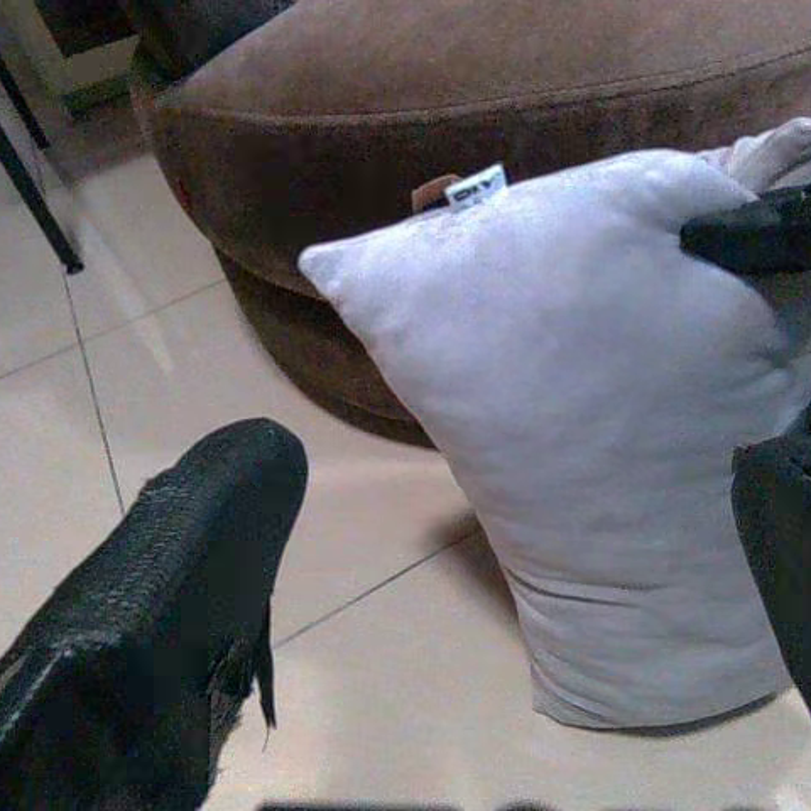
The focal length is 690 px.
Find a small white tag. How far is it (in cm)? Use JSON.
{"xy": [478, 186], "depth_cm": 33.3}
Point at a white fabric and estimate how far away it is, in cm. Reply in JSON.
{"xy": [588, 370], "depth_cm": 32.5}
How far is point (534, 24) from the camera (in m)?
0.387
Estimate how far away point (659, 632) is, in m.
0.413
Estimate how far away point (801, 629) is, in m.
0.082
